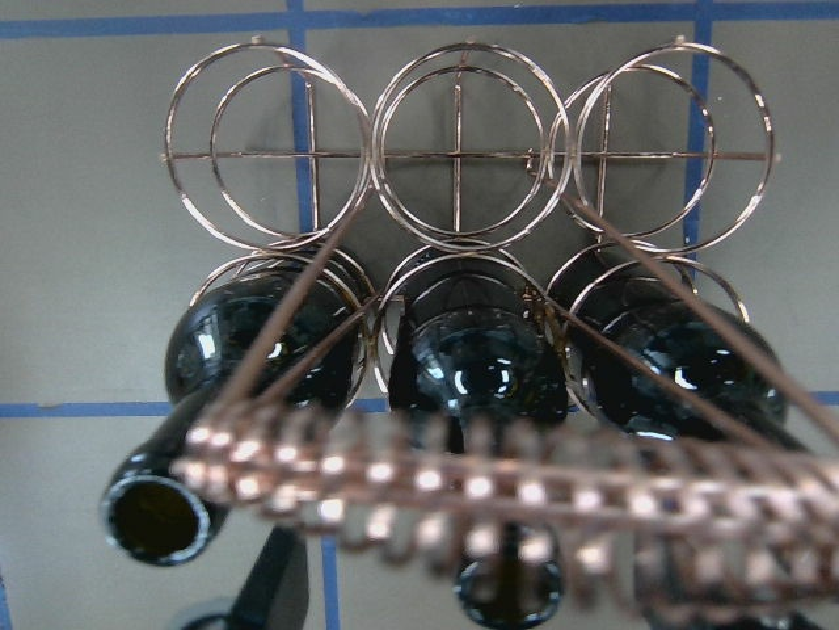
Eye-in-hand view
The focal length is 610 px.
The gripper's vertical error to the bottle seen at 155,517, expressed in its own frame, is 1.2 centimetres up.
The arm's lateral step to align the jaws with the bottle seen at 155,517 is 7.6 centimetres to the left.
